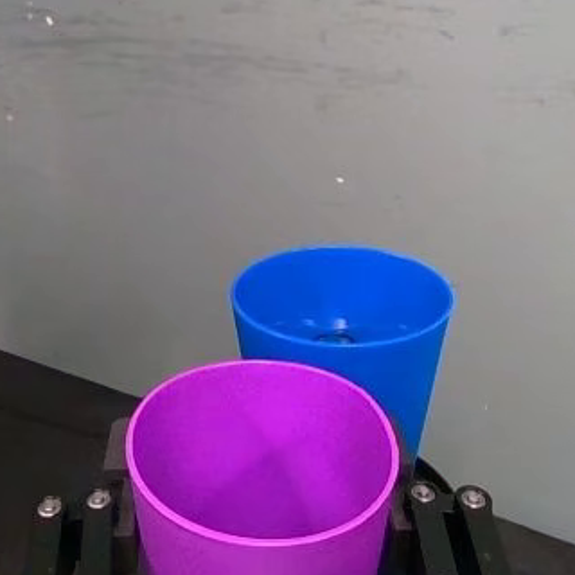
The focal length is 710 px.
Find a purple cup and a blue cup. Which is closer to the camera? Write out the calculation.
Purple cup: pixel (263, 460), depth: about 15.9 cm
Blue cup: pixel (362, 315), depth: about 22.7 cm
Comparison: 15.9 < 22.7
Closer: purple cup
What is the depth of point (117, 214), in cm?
80.2
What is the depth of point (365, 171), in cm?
62.6
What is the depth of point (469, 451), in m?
0.690
